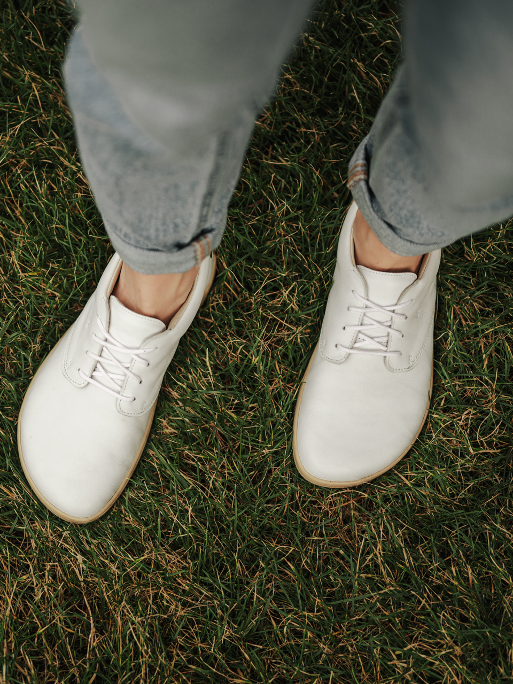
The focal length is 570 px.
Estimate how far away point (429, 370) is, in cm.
46.9
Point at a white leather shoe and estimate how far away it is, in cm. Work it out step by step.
Pixel: (367, 371)
Edges: (339, 486), (357, 207)
Apparent span = sqrt((357 - 339)^2 + (486 - 207)^2) = 280 px
Physical span: about 22.0 cm
Depth = focal length * physical span / apparent span = 570 * 22.0 / 280 = 44.8 cm
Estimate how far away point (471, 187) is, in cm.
29.5
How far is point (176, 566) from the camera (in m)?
0.46
